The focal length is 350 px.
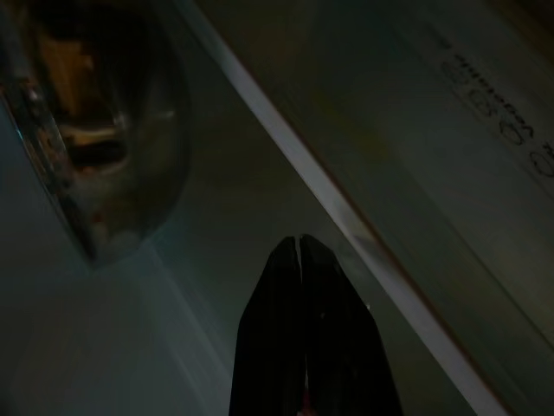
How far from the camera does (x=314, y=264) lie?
3.22 inches

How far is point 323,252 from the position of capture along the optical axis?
0.086 metres
